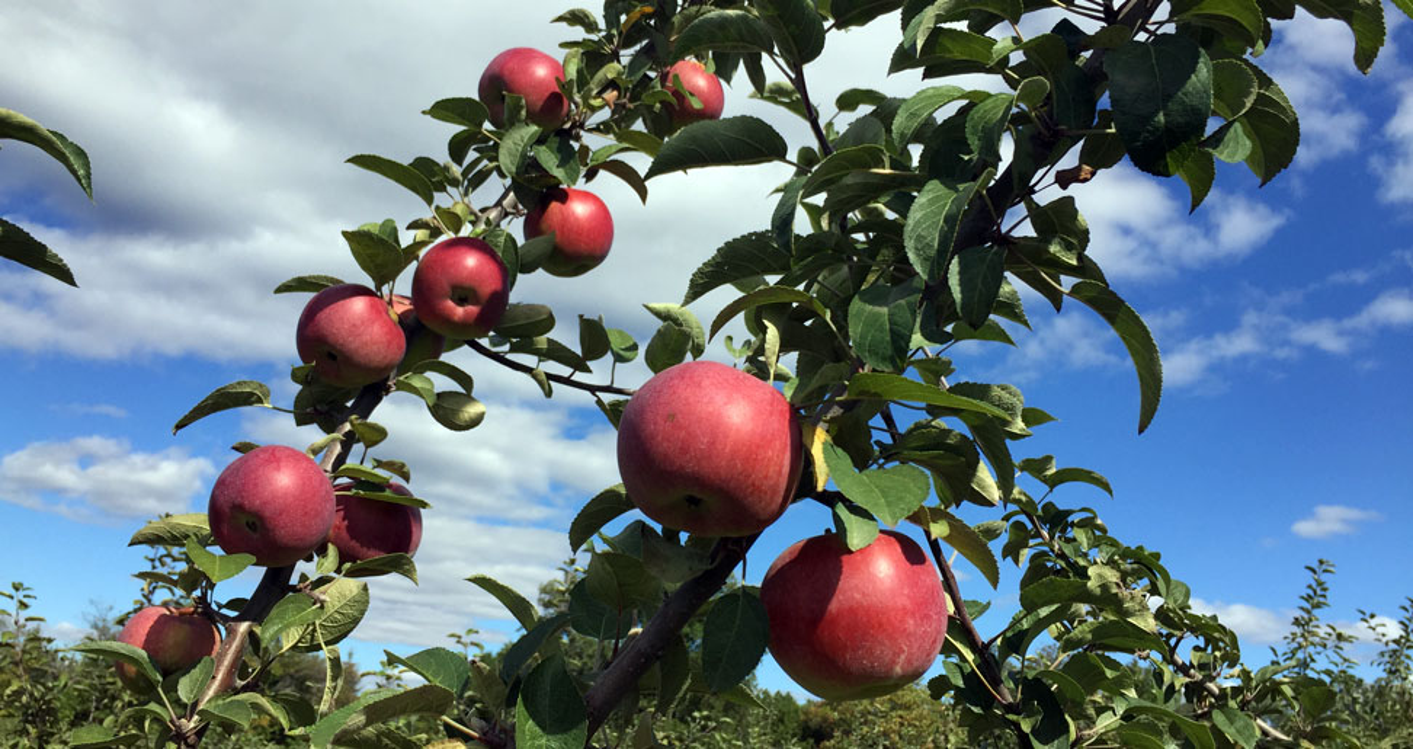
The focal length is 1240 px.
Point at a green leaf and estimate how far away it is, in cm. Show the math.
Location: (913, 393)
Edges: (849, 381), (1009, 416)
Span in pixels = sqrt((1009 - 849)**2 + (416 - 381)**2) = 164 px
Physical span ~ 6.6 cm
Depth = focal length * physical span / span in pixels = 1240 * 6.6 / 164 = 49.9 cm
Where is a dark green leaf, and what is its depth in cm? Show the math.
Location: (1130, 341)
Edges: (1092, 281), (1156, 412)
Span in pixels = sqrt((1156 - 1092)**2 + (412 - 281)**2) = 146 px
Physical span ~ 6.8 cm
Depth = focal length * physical span / span in pixels = 1240 * 6.8 / 146 = 57.8 cm
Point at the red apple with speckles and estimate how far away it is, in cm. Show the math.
Location: (855, 614)
Edges: (766, 613), (945, 617)
Span in pixels = sqrt((945 - 766)**2 + (617 - 613)**2) = 179 px
Physical span ~ 7.9 cm
Depth = focal length * physical span / span in pixels = 1240 * 7.9 / 179 = 54.7 cm
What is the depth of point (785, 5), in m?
0.607
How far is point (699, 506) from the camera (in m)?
0.517
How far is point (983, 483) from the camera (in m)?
0.589
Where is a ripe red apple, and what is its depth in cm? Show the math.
Location: (710, 450)
Edges: (622, 416), (794, 483)
Span in pixels = sqrt((794 - 622)**2 + (483 - 416)**2) = 185 px
Physical span ~ 7.6 cm
Depth = focal length * physical span / span in pixels = 1240 * 7.6 / 185 = 50.9 cm
